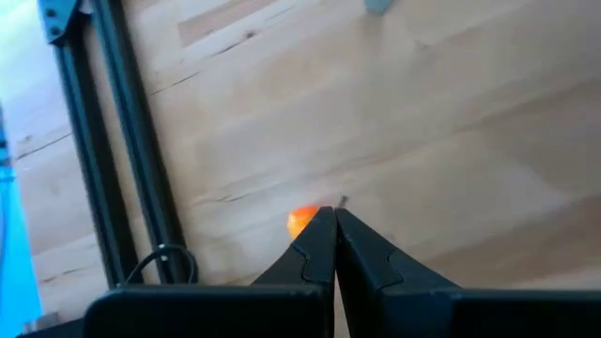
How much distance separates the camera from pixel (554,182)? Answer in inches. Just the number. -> 7.8
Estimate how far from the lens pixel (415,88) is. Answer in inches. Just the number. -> 8.8
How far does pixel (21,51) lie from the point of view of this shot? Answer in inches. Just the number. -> 12.5
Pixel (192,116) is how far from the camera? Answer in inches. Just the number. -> 10.8
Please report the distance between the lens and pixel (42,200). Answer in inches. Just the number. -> 12.1
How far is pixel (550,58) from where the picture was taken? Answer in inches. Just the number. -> 7.9
